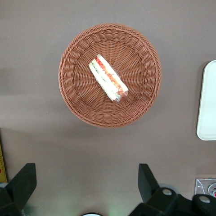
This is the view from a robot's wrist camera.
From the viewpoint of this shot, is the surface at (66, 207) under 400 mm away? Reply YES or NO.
NO

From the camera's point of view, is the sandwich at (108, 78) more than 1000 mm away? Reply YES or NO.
NO

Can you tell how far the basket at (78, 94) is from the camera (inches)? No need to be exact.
22 in

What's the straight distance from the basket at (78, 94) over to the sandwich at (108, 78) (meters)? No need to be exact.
0.13 m

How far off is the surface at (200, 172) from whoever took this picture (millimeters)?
645 mm

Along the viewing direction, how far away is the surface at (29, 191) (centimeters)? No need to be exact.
13 cm

